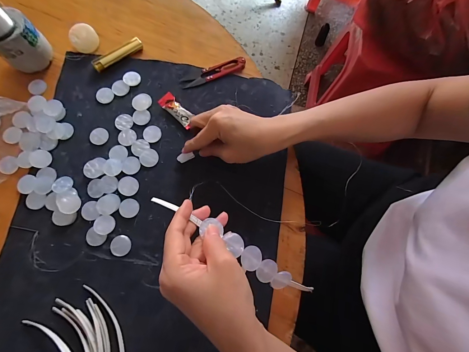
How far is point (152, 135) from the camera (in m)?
0.350
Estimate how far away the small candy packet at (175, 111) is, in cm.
36.0
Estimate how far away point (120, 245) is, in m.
0.313
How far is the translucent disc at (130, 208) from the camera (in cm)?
32.6
